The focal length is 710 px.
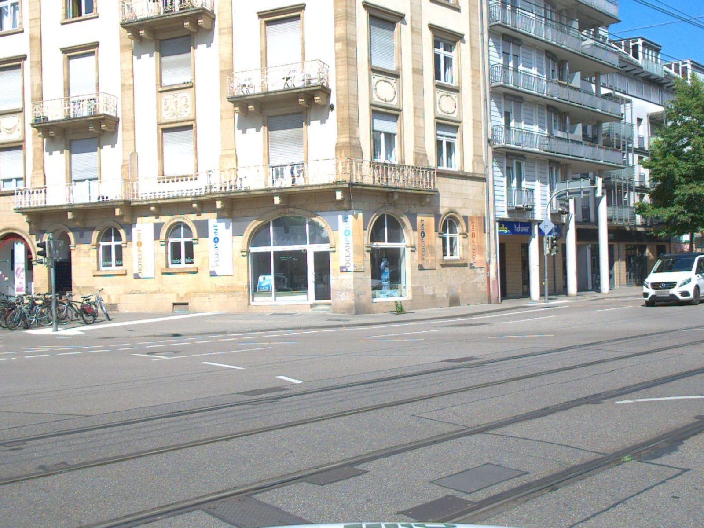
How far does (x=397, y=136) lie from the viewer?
2907 cm

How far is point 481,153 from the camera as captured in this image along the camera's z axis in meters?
32.6

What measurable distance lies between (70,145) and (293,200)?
1161 centimetres

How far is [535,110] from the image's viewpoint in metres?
36.3

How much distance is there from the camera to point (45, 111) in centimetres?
3250

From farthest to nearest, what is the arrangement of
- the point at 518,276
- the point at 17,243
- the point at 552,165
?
the point at 518,276 > the point at 552,165 > the point at 17,243

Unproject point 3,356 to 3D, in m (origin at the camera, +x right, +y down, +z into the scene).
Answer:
(-7.97, 2.02, 16.38)

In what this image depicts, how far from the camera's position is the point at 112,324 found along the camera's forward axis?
26265 mm

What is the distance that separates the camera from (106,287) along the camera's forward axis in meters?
31.3

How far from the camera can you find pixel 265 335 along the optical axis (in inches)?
793

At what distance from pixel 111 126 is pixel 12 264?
9.46 metres

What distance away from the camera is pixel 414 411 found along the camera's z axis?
25.1 ft

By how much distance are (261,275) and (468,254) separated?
10034mm

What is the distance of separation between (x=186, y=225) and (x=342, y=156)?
753 cm

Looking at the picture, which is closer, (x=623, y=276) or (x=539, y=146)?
(x=539, y=146)

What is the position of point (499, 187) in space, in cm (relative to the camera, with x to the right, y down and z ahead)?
(706, -349, 3393)

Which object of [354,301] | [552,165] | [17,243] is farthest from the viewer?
[552,165]

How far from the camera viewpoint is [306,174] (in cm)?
2666

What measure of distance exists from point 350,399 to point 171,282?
22.8 meters

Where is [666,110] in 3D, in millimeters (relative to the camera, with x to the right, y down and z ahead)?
(21276, -9911, 47680)

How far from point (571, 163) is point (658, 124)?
22257mm

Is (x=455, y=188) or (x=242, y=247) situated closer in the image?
(x=242, y=247)

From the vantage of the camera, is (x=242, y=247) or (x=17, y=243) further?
(x=17, y=243)
